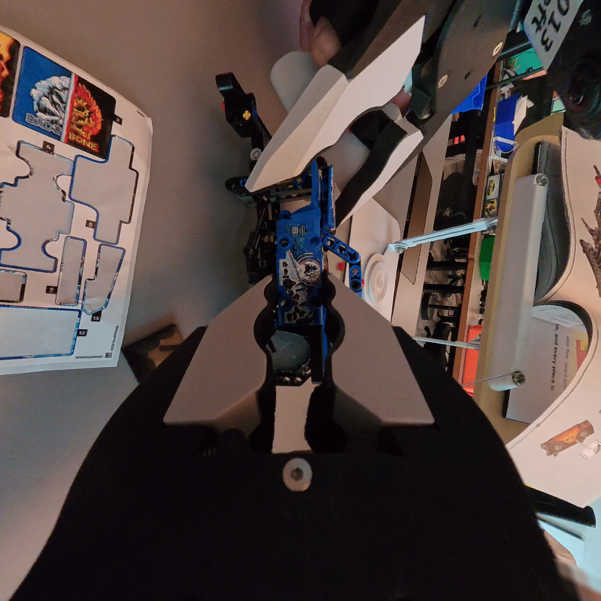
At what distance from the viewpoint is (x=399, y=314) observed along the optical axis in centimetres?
49.1

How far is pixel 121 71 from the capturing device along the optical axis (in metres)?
0.135

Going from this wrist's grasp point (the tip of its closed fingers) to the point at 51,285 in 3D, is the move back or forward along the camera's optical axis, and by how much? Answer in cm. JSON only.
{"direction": "back", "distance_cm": 3.2}

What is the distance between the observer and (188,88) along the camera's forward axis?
16.1 cm

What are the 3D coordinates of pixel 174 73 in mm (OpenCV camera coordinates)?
(-77, -139, 154)

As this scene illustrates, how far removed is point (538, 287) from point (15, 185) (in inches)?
14.25

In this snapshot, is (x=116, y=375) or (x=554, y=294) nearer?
(x=116, y=375)

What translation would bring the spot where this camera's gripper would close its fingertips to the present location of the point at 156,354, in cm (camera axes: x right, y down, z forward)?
(-9.1, 4.9, 0.5)

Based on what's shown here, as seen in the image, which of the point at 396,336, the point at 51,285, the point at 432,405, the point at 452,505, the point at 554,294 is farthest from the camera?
the point at 554,294

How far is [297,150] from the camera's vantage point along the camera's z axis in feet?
0.402

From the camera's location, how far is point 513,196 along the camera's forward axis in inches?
10.22

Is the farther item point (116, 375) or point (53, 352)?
point (116, 375)

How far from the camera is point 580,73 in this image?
0.363 feet

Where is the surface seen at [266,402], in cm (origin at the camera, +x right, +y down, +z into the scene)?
(-1.0, 3.0, 7.4)

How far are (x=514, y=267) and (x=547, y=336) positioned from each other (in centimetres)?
7.3

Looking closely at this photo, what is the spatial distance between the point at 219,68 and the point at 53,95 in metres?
0.106

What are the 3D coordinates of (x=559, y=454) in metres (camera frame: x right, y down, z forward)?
(0.197, 0.117, 0.192)

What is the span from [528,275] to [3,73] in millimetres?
359

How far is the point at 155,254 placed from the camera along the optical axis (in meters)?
0.155

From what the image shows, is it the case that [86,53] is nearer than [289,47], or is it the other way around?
[86,53]

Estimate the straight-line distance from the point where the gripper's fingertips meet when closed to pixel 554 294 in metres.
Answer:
0.229

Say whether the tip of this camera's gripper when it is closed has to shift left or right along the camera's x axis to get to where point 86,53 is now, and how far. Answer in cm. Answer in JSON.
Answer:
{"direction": "left", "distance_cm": 10.5}

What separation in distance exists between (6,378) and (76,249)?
6.5 centimetres

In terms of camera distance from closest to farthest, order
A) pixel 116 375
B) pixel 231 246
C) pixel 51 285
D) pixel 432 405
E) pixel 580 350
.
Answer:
pixel 432 405 < pixel 51 285 < pixel 116 375 < pixel 231 246 < pixel 580 350

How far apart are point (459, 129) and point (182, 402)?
2982mm

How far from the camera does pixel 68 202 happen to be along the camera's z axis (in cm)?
12.3

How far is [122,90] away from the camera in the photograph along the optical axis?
0.445 ft
